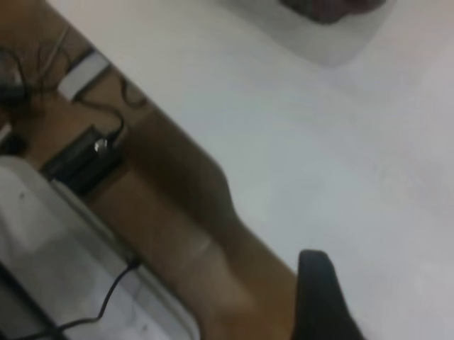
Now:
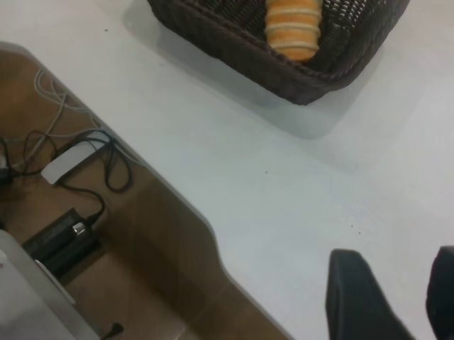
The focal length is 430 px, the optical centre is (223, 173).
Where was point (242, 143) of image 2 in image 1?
[255, 75]
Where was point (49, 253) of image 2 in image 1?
[74, 170]
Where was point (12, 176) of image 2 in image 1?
[29, 93]
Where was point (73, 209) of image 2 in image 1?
[93, 126]
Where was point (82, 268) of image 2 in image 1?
[108, 184]
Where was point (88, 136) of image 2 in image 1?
hidden
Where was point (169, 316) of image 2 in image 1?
[194, 229]
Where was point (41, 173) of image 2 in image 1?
[58, 89]
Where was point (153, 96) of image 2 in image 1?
[153, 22]
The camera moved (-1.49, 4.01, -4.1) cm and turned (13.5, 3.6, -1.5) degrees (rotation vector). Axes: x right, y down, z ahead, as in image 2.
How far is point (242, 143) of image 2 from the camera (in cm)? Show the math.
Same point in image 1: (255, 75)
Lens distortion: small
Corrected for the turn = (255, 75) rotated by (-13.5, -3.6, 1.5) degrees = (229, 179)
Shift in y = 179 − 143 = 36 px
Pixels from centre = 179 − 173 = 6 px
Depth = (focal length × move down − pixels from centre × move ahead) / shift = (430 × 4.01 − 6 × (-4.1)) / 36 = (1724.3 − (-24.6)) / 36 = 1748.9 / 36 = 48.6 cm
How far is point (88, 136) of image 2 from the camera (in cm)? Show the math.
Same point in image 1: hidden, so can't triangulate
Estimated depth ≈ 133.6 cm
